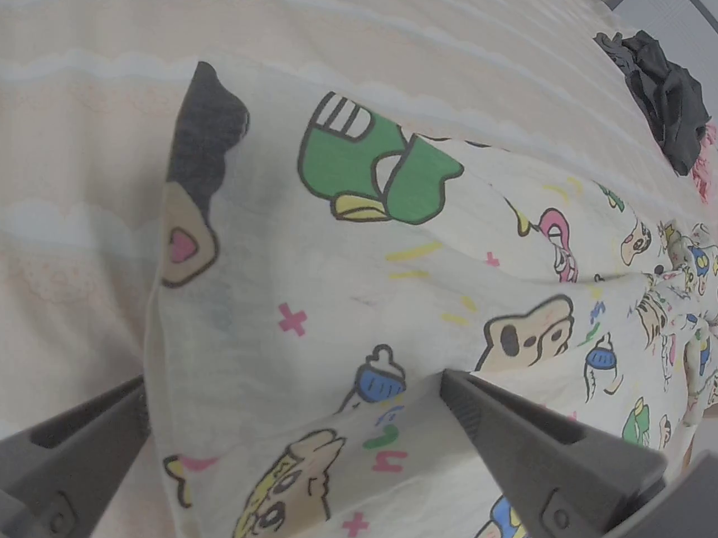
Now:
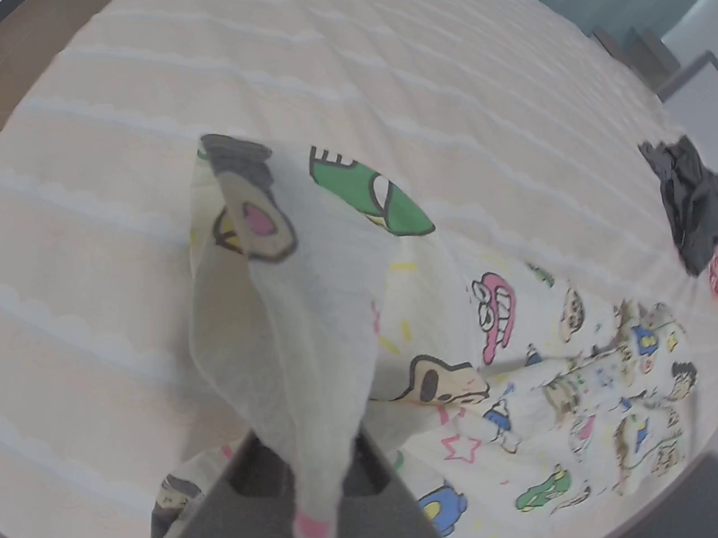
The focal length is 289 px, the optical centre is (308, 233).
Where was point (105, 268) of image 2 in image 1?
out of view
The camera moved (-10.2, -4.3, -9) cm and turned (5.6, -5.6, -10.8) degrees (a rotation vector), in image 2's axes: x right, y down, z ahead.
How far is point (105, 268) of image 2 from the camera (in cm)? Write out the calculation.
Match in image 1: out of view, so can't triangulate
Depth ≈ 15.3 cm
